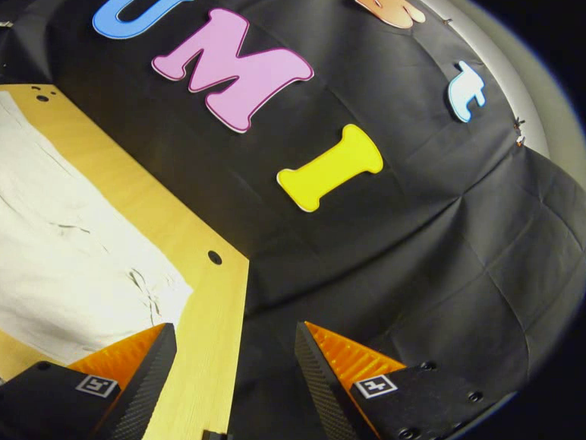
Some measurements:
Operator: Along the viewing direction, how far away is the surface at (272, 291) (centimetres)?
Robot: 92.5
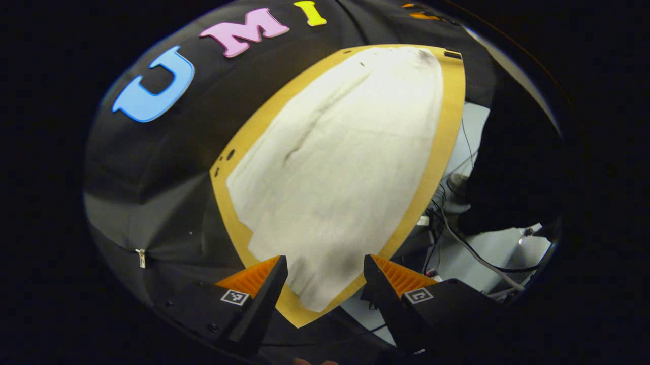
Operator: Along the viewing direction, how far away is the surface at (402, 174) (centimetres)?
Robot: 18.6
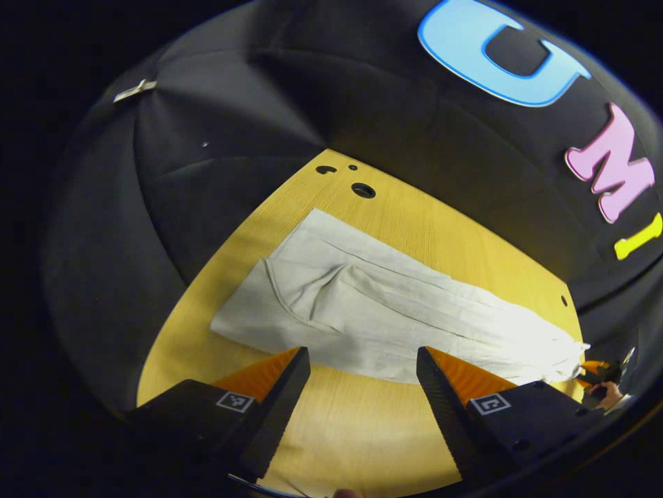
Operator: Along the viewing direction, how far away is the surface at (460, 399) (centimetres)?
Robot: 6.0
